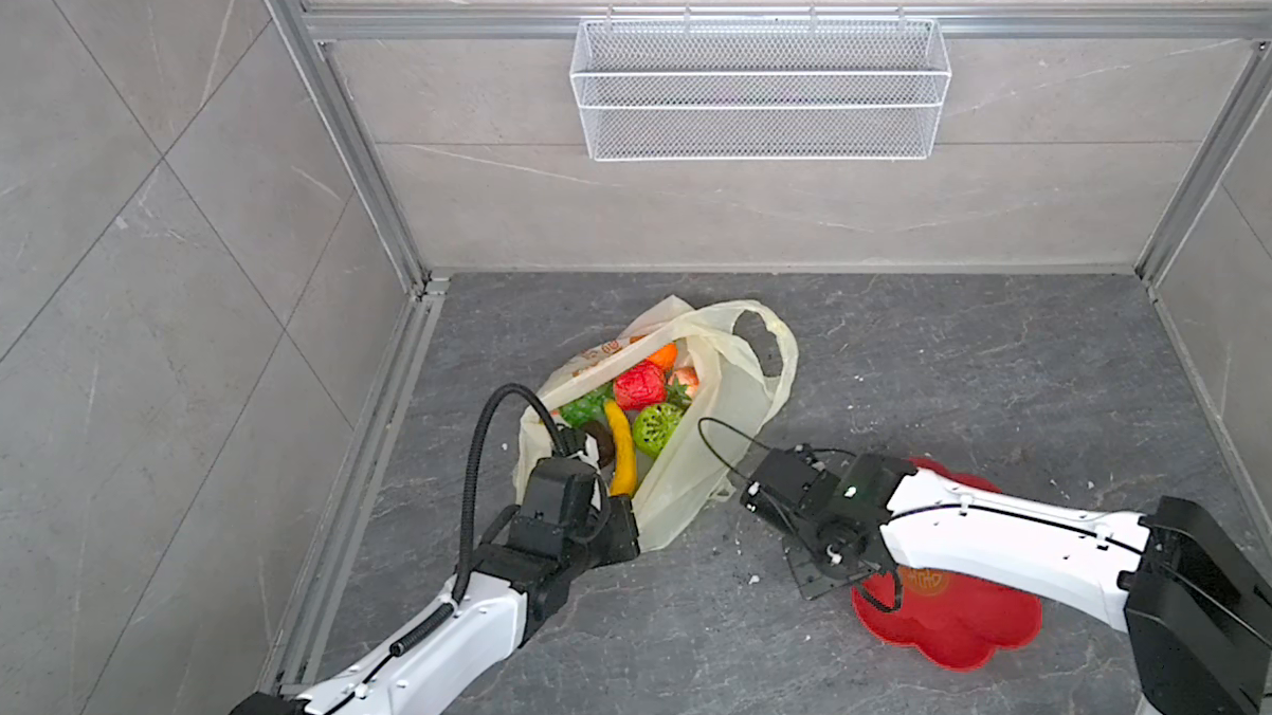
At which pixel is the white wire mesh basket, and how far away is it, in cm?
(695, 107), 94.5 cm
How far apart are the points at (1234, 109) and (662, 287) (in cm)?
83.1
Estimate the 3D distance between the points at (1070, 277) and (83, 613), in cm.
126.9
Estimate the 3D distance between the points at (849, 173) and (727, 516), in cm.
51.7
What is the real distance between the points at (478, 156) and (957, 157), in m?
0.680
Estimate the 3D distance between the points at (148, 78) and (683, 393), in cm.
65.1
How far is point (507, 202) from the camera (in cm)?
115.8
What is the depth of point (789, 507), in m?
0.671
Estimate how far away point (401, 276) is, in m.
1.232
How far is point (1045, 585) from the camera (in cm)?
52.4
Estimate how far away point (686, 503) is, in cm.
92.6
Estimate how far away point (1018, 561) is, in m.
0.525
